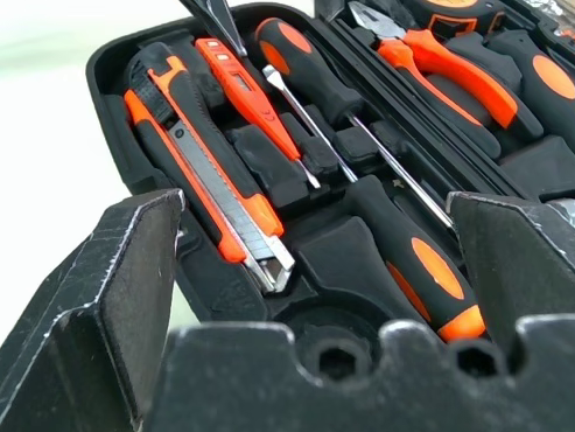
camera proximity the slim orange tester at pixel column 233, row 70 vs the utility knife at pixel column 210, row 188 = The utility knife.
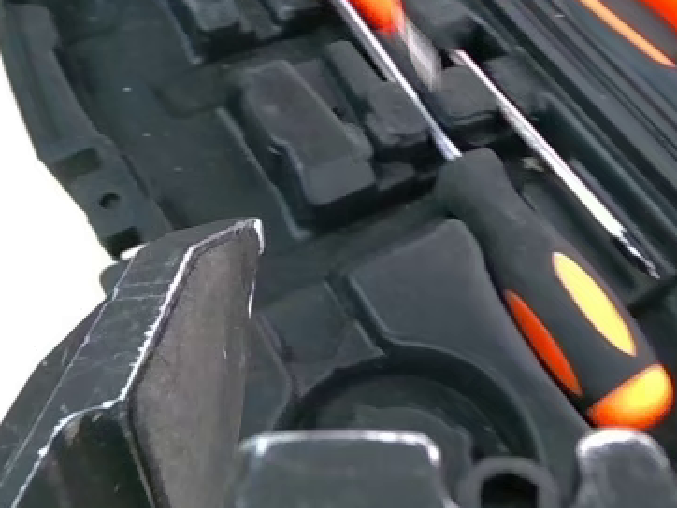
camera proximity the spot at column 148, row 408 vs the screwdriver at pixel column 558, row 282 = The spot at column 148, row 408.
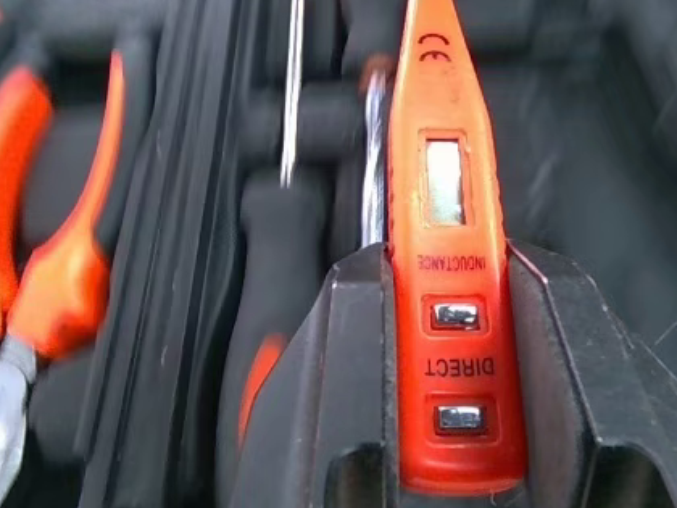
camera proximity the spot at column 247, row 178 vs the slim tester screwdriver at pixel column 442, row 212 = The slim tester screwdriver at pixel column 442, row 212.
